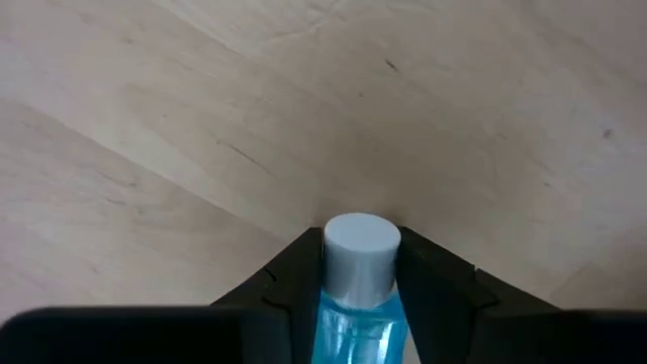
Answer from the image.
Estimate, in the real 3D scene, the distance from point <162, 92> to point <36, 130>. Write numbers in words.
five centimetres
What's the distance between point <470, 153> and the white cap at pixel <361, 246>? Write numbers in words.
five centimetres
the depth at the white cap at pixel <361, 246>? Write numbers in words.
nine centimetres
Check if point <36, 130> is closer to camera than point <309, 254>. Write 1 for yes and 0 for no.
0
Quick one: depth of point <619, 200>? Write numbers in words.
ten centimetres
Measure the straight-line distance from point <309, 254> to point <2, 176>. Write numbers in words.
eleven centimetres
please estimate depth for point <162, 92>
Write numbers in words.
ten centimetres
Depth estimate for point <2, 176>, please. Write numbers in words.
eleven centimetres
